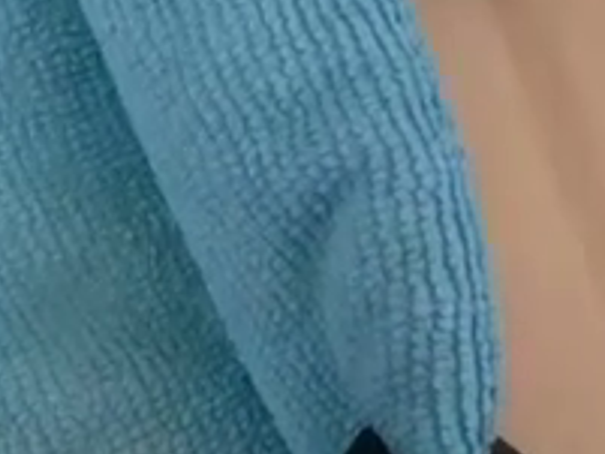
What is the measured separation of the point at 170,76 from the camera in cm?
12.0

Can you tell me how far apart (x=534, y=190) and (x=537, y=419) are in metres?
0.04

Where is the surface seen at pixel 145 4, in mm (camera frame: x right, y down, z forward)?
(-19, -27, 122)

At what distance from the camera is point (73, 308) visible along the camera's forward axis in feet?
0.41

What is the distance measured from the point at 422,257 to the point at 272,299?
2.0 centimetres

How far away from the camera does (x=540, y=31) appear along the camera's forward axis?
15.7 cm

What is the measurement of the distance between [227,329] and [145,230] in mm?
18

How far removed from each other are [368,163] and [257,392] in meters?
0.03

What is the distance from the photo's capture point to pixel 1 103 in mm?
131

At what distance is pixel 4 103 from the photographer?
0.430ft

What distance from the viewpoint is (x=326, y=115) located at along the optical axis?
111 millimetres

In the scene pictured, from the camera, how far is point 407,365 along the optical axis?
0.10 m

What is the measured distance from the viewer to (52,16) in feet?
0.44

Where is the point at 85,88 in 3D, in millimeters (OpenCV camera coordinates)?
(-28, -18, 132)

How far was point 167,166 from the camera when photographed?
0.12 meters

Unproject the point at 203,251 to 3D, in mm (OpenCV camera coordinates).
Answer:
(-12, 3, 119)

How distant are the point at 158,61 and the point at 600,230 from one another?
0.236 feet
